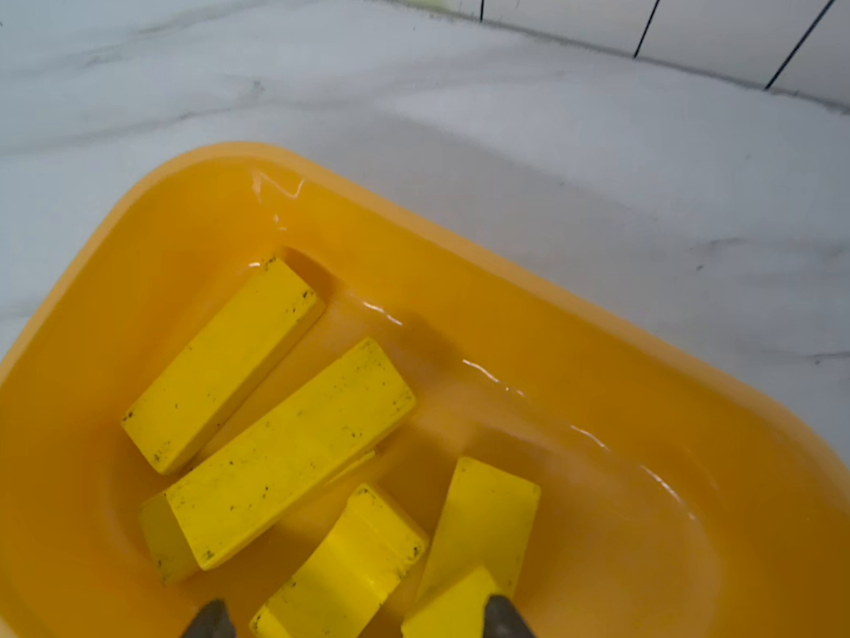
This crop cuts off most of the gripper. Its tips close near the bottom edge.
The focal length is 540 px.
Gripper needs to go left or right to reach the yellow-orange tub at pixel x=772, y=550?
right
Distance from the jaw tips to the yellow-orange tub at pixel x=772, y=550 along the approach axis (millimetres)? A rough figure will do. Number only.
50
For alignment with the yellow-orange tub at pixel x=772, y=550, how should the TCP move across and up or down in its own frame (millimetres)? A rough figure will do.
right: 120 and down: 37
